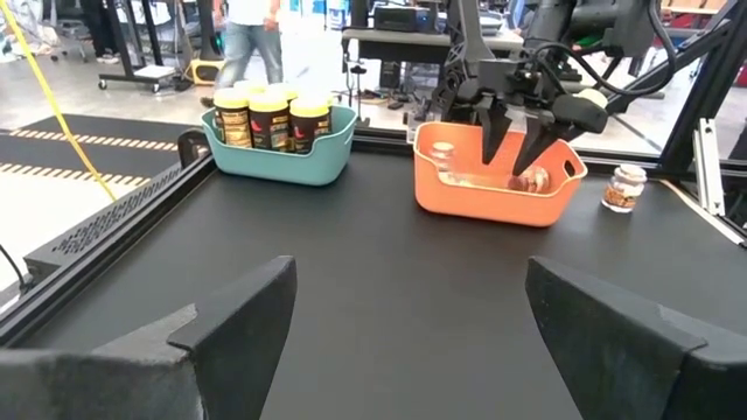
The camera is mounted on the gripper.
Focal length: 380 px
Physically, the jar located at x=623, y=190 is about 0.066 m in length.
The distance separating the orange tray located at x=488, y=202 and the jar located at x=623, y=190 is roughly 0.203 m.
Judging by eye, the jar located at x=623, y=190 is 0.507 m from the camera.
